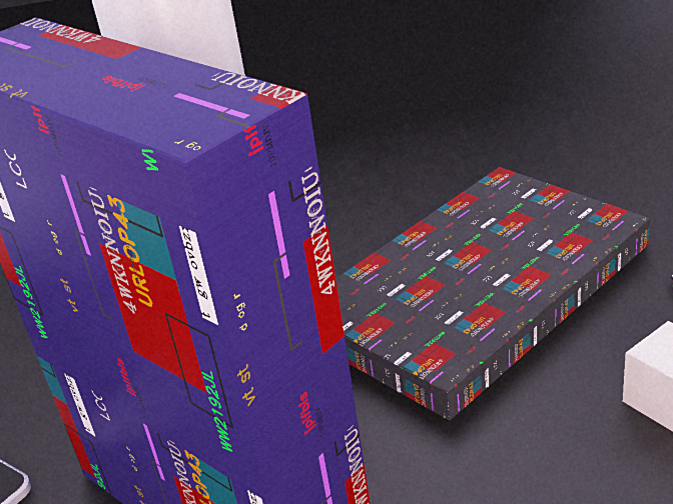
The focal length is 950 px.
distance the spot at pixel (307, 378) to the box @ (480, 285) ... 26.3cm
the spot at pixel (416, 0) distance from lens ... 120.4cm
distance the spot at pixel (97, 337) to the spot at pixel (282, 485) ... 11.5cm
